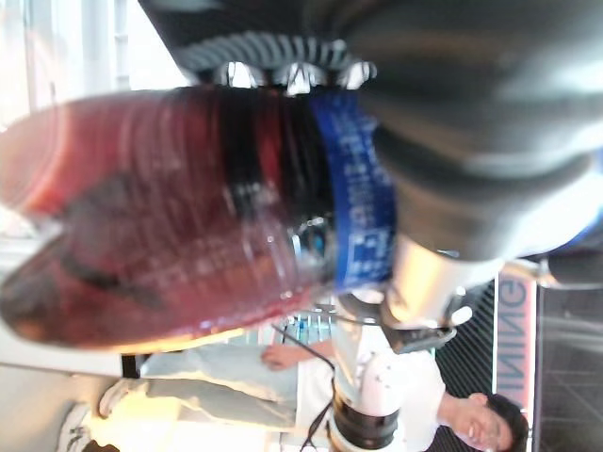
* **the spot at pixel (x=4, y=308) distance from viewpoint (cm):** 6.8
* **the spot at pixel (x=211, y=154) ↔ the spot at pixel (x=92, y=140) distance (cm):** 2.6
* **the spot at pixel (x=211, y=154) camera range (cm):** 7.3
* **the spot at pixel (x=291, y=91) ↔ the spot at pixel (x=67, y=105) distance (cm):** 5.4
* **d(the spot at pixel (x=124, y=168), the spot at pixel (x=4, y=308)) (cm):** 4.3
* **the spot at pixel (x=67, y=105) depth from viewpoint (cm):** 6.8
